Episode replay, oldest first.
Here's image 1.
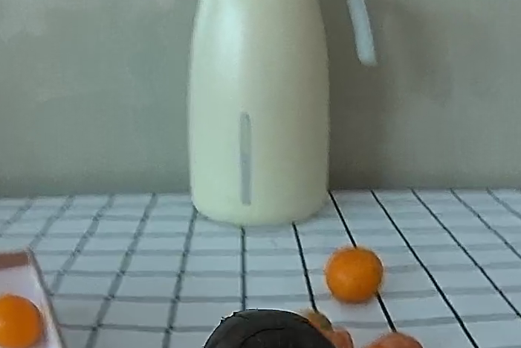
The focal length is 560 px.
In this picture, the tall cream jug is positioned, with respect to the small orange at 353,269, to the left.
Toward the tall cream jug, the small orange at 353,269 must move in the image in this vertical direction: up.
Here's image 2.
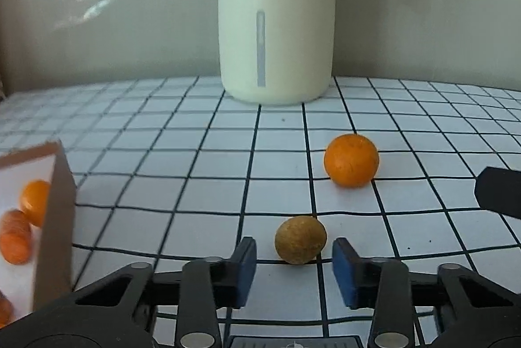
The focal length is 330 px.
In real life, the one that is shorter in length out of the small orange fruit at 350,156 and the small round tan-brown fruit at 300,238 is the small round tan-brown fruit.
